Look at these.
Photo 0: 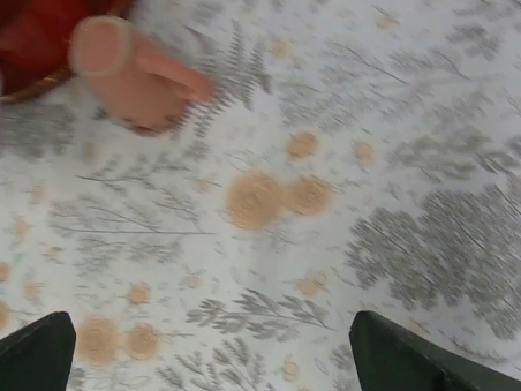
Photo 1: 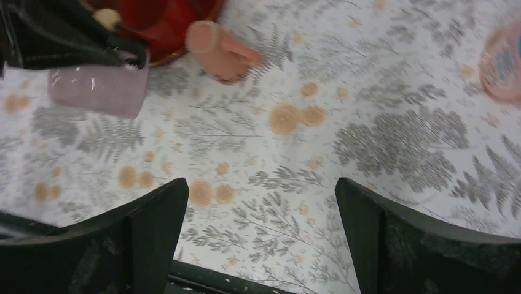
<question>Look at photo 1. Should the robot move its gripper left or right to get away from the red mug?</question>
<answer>right</answer>
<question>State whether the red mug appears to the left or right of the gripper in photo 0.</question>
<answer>left</answer>
